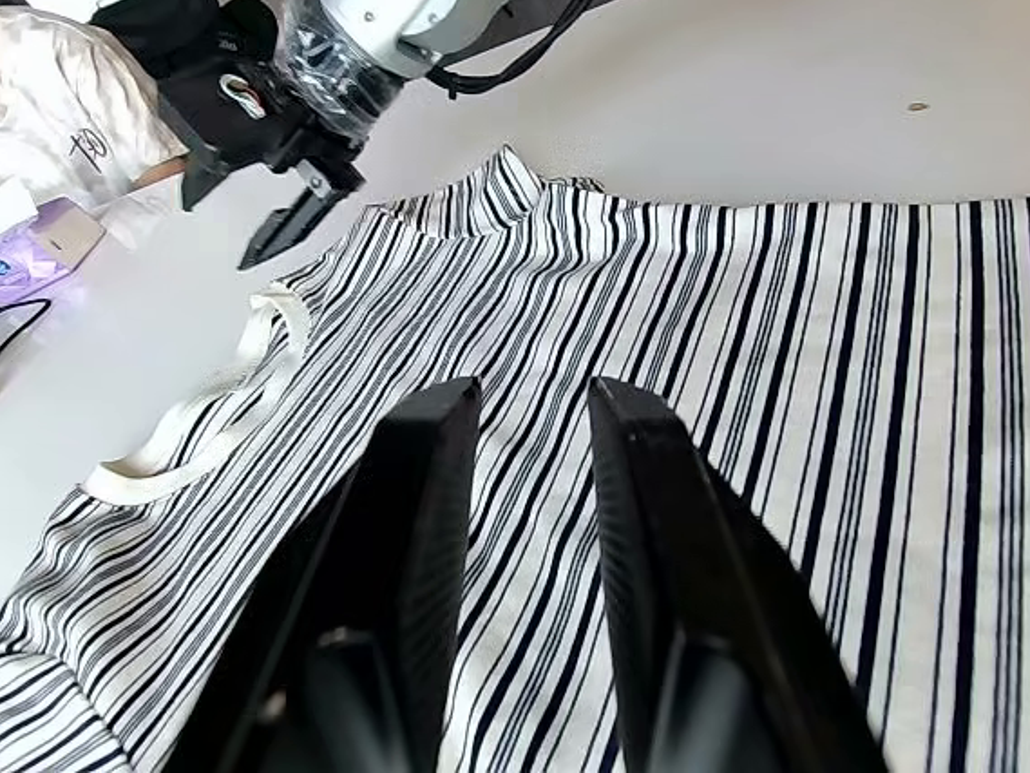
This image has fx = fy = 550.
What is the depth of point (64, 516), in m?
0.323
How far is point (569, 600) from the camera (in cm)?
18.0
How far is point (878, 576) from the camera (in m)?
0.153
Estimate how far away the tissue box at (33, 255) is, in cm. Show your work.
Real size ~ 8.1 cm
Edge pixels: (15, 227), (51, 283)
Apparent size = sqrt((51 - 15)**2 + (283 - 227)**2) = 67 px
Distance = focal length * real size / apparent size = 550 * 8.1 / 67 = 66.5 cm
